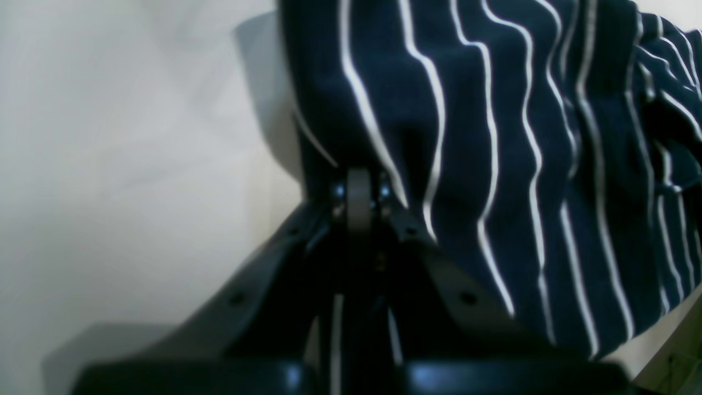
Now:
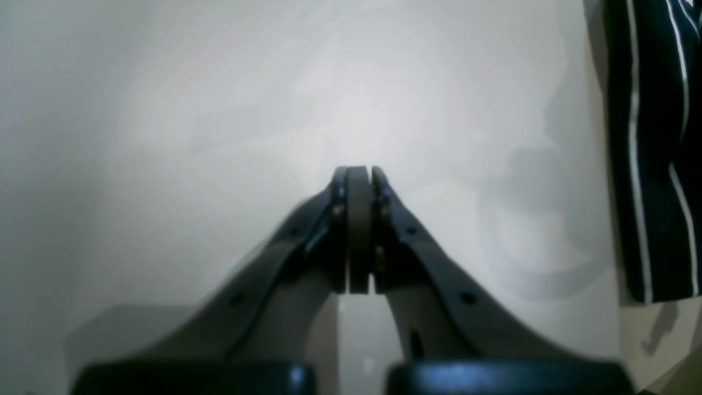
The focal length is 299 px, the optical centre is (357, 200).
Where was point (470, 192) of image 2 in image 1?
hidden
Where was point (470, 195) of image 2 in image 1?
hidden
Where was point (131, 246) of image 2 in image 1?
out of view
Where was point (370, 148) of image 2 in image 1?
[235, 256]
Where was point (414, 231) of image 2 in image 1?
on the gripper
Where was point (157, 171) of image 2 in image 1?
out of view
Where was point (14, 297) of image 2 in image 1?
out of view
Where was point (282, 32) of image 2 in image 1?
[84, 136]
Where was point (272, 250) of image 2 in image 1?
on the gripper
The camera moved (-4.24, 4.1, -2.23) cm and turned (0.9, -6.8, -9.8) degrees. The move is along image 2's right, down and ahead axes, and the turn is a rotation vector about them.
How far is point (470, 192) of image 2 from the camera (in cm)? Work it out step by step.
Same point in image 1: hidden, so can't triangulate
Depth: about 15.1 cm
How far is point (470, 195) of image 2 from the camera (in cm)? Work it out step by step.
Same point in image 1: hidden, so can't triangulate
Depth: about 15.1 cm
